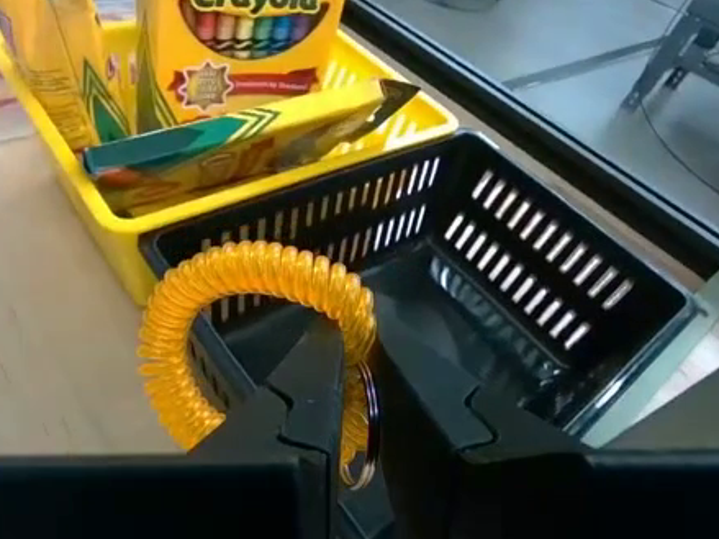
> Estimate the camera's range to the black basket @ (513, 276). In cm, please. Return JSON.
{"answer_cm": 23.1}
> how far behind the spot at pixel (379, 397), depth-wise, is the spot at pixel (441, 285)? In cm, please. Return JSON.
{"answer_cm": 14.3}
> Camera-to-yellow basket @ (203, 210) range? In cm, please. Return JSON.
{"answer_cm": 14.9}
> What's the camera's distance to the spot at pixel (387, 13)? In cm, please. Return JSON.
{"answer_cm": 38.8}
